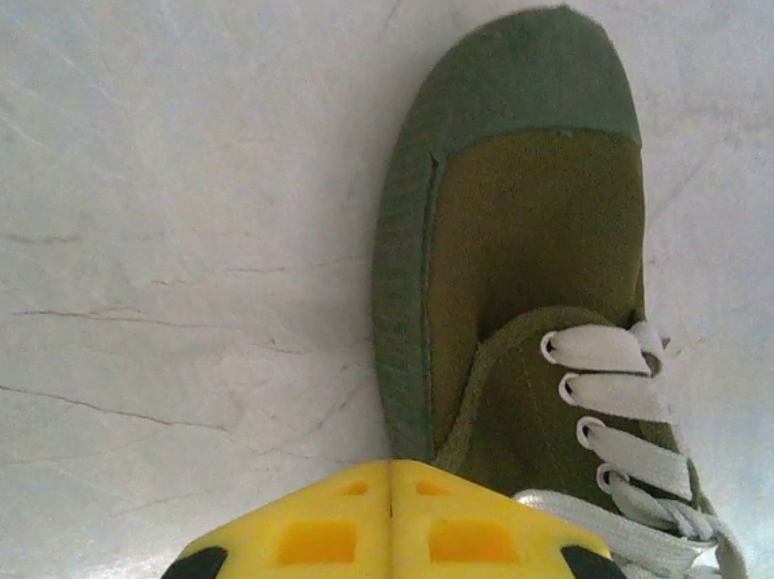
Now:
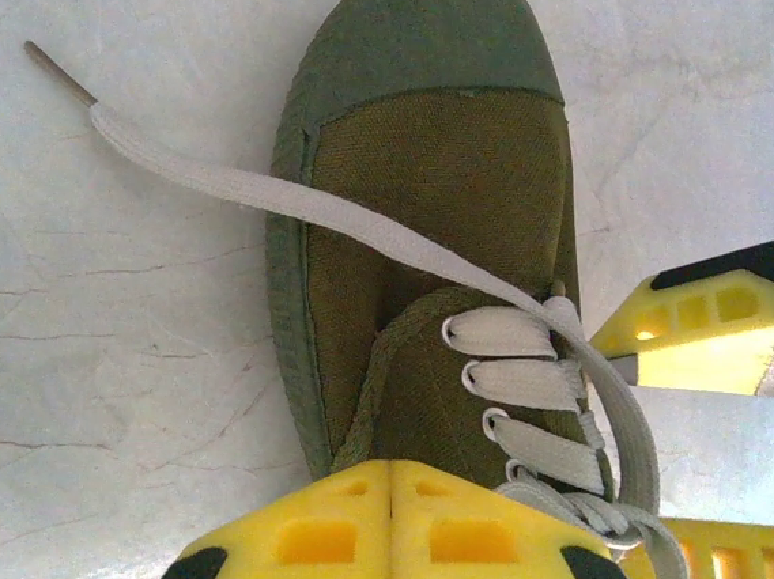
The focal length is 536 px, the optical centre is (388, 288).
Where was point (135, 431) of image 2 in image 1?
[250, 417]
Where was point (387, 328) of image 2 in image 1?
[489, 339]
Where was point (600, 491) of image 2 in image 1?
[688, 497]
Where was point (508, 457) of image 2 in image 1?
[601, 462]
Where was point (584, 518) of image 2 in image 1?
[675, 522]
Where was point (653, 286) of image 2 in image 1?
moved
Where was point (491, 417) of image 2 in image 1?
[586, 425]
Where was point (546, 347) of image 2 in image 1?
[642, 364]
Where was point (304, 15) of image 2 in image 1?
[417, 50]
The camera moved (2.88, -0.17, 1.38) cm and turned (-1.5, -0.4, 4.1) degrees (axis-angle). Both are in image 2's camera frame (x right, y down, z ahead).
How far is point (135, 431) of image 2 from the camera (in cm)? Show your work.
In image 1: (250, 417)
Lens distortion: small
With the camera's turn undone = (250, 417) rotated by (1.5, 0.4, -4.1) degrees = (264, 411)
Disparity in x = 264 - 135 = 129 px
Pixels from centre = 264 - 388 = -124 px
Depth = (focal length · move right - pixels from centre · move ahead) / disparity = (536 · 2.88 - (-124) · 1.38) / 129 = (1543.68 - (-171.12)) / 129 = 1714.8 / 129 = 13.3 cm
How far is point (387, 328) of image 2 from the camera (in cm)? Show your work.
In image 1: (489, 339)
Lens distortion: small
With the camera's turn undone = (489, 339) rotated by (1.5, 0.4, -4.1) degrees = (496, 317)
Disparity in x = 496 - 387 = 109 px
Pixels from centre = 496 - 388 = 108 px
Depth = (focal length · move right - pixels from centre · move ahead) / disparity = (536 · 2.88 - 108 · 1.38) / 109 = (1543.68 - 149.04) / 109 = 1394.64 / 109 = 12.8 cm
